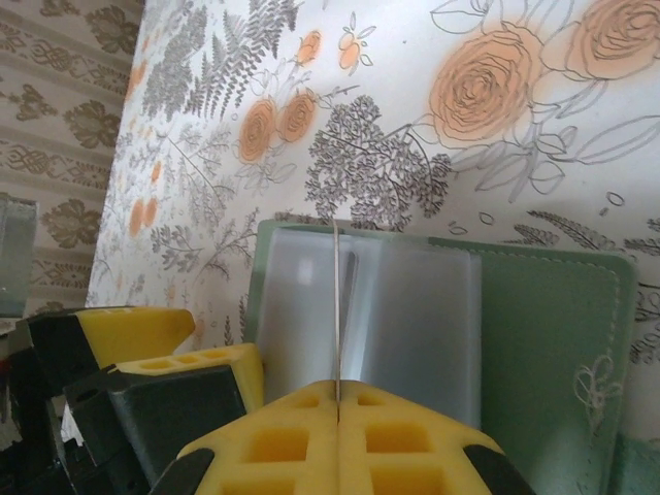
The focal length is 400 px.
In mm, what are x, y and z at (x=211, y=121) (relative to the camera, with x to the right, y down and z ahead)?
(-90, -94, 300)

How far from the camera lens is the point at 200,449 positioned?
64 millimetres

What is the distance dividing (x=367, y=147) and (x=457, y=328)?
0.292 feet

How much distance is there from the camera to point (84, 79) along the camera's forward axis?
54.9 cm

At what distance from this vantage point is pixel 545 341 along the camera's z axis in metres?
0.11

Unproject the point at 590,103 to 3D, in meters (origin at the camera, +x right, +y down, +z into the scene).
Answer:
(0.071, -0.040, 0.110)

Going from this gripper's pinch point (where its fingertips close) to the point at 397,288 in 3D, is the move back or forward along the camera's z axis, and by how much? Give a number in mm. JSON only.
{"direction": "forward", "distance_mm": 38}

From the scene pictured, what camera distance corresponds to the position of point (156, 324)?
23.7 centimetres

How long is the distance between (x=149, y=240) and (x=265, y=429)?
0.33m

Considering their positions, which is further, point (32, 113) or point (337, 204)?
point (32, 113)

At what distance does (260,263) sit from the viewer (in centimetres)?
21.2

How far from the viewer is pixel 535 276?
0.11 metres

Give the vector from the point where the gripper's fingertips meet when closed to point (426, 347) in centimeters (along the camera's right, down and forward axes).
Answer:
(2.7, -0.6, 2.8)

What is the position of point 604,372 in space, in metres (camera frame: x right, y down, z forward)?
(0.065, 0.030, 0.095)

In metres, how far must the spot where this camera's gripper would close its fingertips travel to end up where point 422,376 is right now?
0.04

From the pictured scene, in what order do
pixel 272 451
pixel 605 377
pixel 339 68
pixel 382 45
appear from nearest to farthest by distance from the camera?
pixel 272 451 < pixel 605 377 < pixel 382 45 < pixel 339 68

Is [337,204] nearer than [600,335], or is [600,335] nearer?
[600,335]

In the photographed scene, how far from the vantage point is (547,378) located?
0.10 meters

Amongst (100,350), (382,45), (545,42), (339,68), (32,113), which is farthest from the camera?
(32,113)

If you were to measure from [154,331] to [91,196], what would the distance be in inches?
16.51

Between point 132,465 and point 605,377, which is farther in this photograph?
point 132,465

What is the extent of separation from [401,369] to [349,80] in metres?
0.13

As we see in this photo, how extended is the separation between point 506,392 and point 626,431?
1.08 inches

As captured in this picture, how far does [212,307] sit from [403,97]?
16.7cm

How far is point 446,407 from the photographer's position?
0.11 m

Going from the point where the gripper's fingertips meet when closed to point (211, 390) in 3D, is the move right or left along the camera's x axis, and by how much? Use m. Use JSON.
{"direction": "left", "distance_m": 0.043}

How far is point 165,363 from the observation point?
143mm
